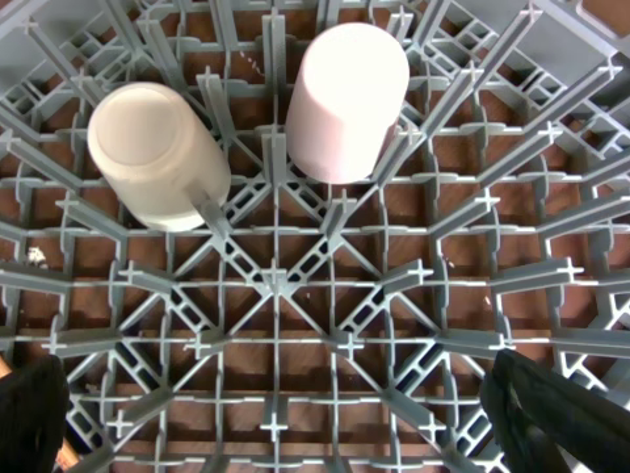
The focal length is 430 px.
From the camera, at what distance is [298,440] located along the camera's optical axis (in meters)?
0.286

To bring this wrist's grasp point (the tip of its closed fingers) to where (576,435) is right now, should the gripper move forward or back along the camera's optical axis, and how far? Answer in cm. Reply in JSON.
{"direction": "back", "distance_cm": 2.1}

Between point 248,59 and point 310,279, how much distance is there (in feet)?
0.589

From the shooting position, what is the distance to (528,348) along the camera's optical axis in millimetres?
310

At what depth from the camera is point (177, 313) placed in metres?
0.284

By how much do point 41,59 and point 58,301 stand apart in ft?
0.621

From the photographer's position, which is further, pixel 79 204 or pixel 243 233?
pixel 243 233

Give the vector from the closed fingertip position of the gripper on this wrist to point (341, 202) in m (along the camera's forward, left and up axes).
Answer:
(0.151, -0.025, 0.053)

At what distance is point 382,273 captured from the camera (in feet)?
0.992

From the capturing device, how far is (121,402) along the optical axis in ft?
0.895

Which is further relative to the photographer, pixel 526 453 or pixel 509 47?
pixel 509 47

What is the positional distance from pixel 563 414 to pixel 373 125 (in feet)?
0.617

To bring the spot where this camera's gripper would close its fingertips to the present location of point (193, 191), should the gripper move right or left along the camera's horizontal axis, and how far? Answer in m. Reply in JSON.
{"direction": "left", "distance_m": 0.060}

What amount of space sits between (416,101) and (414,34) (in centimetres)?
5.1

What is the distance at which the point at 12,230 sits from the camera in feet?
0.902

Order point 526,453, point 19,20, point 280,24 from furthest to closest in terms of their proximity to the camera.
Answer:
point 19,20, point 280,24, point 526,453

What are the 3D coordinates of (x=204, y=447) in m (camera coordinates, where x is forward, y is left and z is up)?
(0.278, 0.074, -0.141)

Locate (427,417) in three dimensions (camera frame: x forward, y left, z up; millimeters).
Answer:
(251, -63, -103)

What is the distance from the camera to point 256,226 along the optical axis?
30.6 cm

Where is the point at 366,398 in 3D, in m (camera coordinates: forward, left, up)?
(0.285, -0.033, -0.107)

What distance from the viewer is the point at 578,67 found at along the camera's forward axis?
0.321 meters

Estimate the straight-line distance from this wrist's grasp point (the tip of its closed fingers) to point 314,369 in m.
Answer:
0.209

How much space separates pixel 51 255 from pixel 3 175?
7.7cm

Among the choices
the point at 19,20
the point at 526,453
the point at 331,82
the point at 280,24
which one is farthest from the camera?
the point at 19,20

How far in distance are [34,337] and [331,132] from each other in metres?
0.242

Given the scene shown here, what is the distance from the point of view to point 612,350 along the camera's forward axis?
0.904ft

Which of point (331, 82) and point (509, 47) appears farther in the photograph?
point (509, 47)
